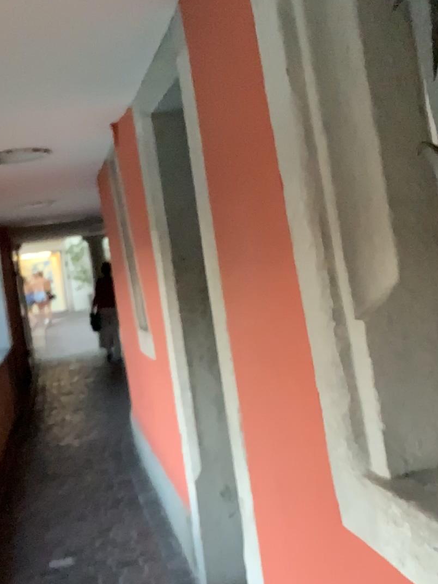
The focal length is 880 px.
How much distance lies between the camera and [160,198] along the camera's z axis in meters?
3.37

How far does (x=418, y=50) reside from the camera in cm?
124

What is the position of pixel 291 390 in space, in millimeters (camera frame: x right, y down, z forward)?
(143, 193, 1724)

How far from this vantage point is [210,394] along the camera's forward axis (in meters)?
3.06

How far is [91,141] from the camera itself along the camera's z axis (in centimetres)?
425

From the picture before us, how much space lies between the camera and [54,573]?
12.7 feet

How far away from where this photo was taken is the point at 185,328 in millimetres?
3480

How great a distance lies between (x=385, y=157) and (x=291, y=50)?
23cm

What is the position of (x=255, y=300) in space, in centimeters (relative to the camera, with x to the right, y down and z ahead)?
(8, 2, 186)

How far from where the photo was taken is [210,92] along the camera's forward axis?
1834mm

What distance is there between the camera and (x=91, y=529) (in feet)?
14.4

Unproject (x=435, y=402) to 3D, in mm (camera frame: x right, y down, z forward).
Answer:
(326, 167, 1331)

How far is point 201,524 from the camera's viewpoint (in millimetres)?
3589
